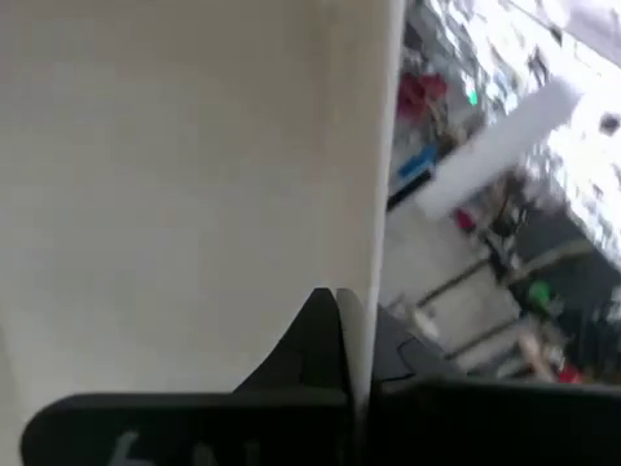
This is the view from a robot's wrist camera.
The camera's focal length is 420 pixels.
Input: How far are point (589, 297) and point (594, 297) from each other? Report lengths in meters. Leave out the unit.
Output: 0.04
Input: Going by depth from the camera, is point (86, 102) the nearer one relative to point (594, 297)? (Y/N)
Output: Y.
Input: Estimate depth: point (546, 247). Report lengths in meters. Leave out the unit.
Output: 3.55
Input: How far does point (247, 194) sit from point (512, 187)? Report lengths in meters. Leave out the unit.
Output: 3.92
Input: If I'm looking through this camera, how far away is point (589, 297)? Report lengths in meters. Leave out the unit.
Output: 3.46
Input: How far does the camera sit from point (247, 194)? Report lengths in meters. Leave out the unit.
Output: 0.16
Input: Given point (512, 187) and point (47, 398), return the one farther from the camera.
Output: point (512, 187)
